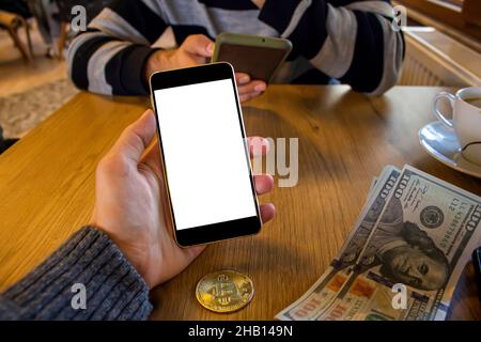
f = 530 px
measured depth of the gold bitcoin coin at (225, 291):
37.4 cm
measured depth of the surface at (214, 93):
41.7 cm
measured depth of the surface at (203, 183):
40.5 cm
measured depth of the surface at (114, 264):
36.1 cm
